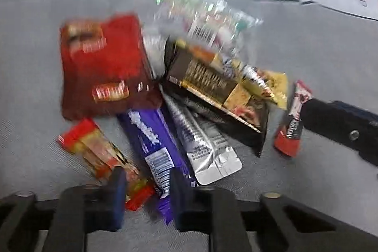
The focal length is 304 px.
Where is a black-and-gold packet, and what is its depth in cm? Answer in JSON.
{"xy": [218, 90], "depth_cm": 24.4}
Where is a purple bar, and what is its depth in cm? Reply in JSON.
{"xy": [153, 147], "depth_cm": 21.1}
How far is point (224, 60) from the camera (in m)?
0.277
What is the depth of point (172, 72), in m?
0.238
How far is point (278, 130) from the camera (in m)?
0.266
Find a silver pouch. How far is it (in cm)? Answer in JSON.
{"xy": [206, 151], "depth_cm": 22.9}
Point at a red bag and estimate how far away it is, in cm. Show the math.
Pixel: (102, 66)
Endpoints: (62, 72), (147, 60)
Size in pixels = sqrt((147 - 62)^2 + (72 - 60)^2) = 86 px
Real size: about 7.3 cm
Depth = focal length * real size / size in pixels = 304 * 7.3 / 86 = 25.8 cm
